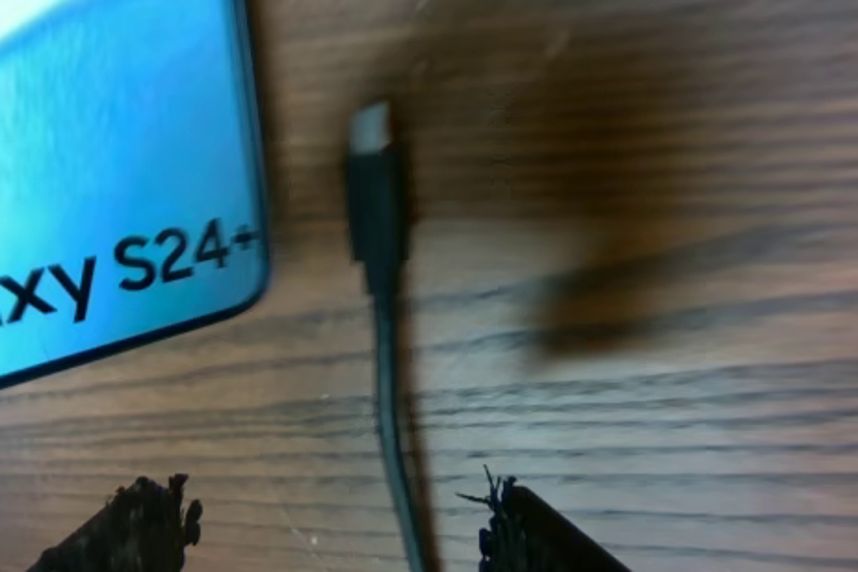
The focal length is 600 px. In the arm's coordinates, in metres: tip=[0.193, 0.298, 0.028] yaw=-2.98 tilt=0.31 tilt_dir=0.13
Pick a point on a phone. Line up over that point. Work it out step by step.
Phone: at (12, 184)
Going straight down, the gripper lands at: (397, 392)
Error right in the image ~ -0.048 m
Error up in the image ~ 0.050 m
Image right, in the arm's axes = (cos(yaw), sin(yaw)) = (cos(-2.98), sin(-2.98)) = (-0.987, -0.161)
Image up, in the arm's axes = (-sin(yaw), cos(yaw)) = (0.161, -0.987)
Move = error right * image right + error up * image up = -0.048 * (-0.987, -0.161) + 0.050 * (0.161, -0.987) = (0.055, -0.042) m
New position = tip + move = (0.193, 0.298) + (0.055, -0.042) = (0.248, 0.256) m
Length of the move = sqrt(0.055**2 + (-0.042)**2) = 0.069 m
Lined up already (within 0.02 m)? 0.069 >= 0.02, so no
